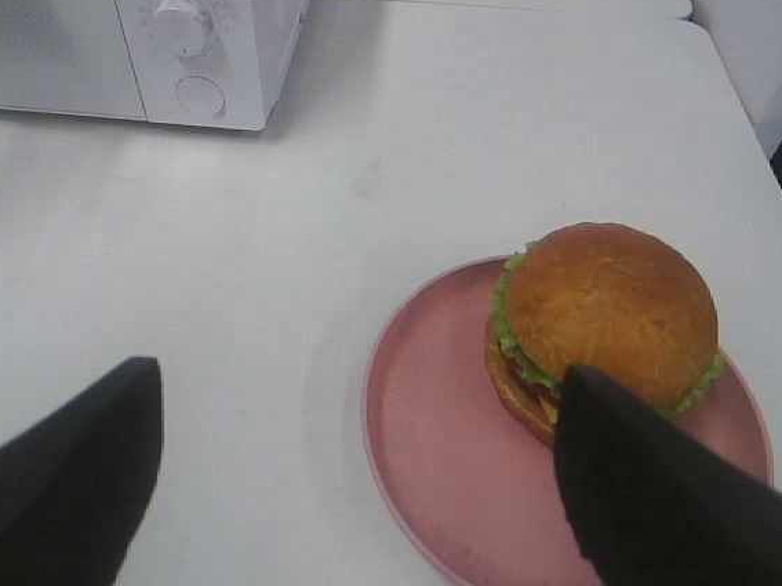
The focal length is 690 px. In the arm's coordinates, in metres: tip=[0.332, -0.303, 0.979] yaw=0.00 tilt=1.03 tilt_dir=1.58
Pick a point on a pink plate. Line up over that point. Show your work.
Pink plate: at (464, 476)
Going straight down, the gripper lands: below the picture
Gap right in the picture ≈ 0.053 m
Gap up in the picture ≈ 0.070 m
Picture right, in the arm's axes = (cos(yaw), sin(yaw)) = (cos(0.00), sin(0.00)) = (1.000, 0.000)
Picture up, in the arm's axes = (-sin(yaw), cos(yaw)) = (0.000, 1.000)
Move = gap right × picture right + gap up × picture up = 0.053 × (1.000, 0.000) + 0.070 × (0.000, 1.000) = (0.053, 0.070) m
New position = tip + move = (0.332, -0.303) + (0.053, 0.070) = (0.385, -0.233) m
Length of the move = √(0.053² + 0.070²) = 0.088 m
Lined up already (within 0.02 m)? 0.088 ≥ 0.02, so no
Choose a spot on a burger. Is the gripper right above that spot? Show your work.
Burger: at (597, 295)
Going straight down, the gripper lands: below the picture
Gap right in the picture ≈ 0.110 m
Gap up in the picture ≈ 0.122 m
Picture right, in the arm's axes = (cos(yaw), sin(yaw)) = (cos(0.00), sin(0.00)) = (1.000, 0.000)
Picture up, in the arm's axes = (-sin(yaw), cos(yaw)) = (0.000, 1.000)
Move = gap right × picture right + gap up × picture up = 0.110 × (1.000, 0.000) + 0.122 × (0.000, 1.000) = (0.110, 0.122) m
New position = tip + move = (0.332, -0.303) + (0.110, 0.122) = (0.442, -0.181) m
Length of the move = √(0.110² + 0.122²) = 0.164 m
Lined up (within 0.02 m)? 0.164 ≥ 0.02, so no
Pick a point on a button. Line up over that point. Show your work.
Button: at (199, 95)
Going straight down, the gripper lands: below the picture
Gap right in the picture ≈ -0.119 m
Gap up in the picture ≈ 0.348 m
Picture right, in the arm's axes = (cos(yaw), sin(yaw)) = (cos(0.00), sin(0.00)) = (1.000, 0.000)
Picture up, in the arm's axes = (-sin(yaw), cos(yaw)) = (0.000, 1.000)
Move = gap right × picture right + gap up × picture up = -0.119 × (1.000, 0.000) + 0.348 × (0.000, 1.000) = (-0.119, 0.348) m
New position = tip + move = (0.332, -0.303) + (-0.119, 0.348) = (0.213, 0.045) m
Length of the move = √((-0.119)² + 0.348²) = 0.368 m
Lined up already (within 0.02 m)? 0.368 ≥ 0.02, so no
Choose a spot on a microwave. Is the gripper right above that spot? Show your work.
Microwave: at (166, 24)
Going straight down, the gripper lands: below the picture
Gap right in the picture ≈ -0.126 m
Gap up in the picture ≈ 0.337 m
Picture right, in the arm's axes = (cos(yaw), sin(yaw)) = (cos(0.00), sin(0.00)) = (1.000, 0.000)
Picture up, in the arm's axes = (-sin(yaw), cos(yaw)) = (0.000, 1.000)
Move = gap right × picture right + gap up × picture up = -0.126 × (1.000, 0.000) + 0.337 × (0.000, 1.000) = (-0.126, 0.337) m
New position = tip + move = (0.332, -0.303) + (-0.126, 0.337) = (0.206, 0.034) m
Length of the move = √((-0.126)² + 0.337²) = 0.360 m
Lined up (within 0.02 m)? 0.360 ≥ 0.02, so no
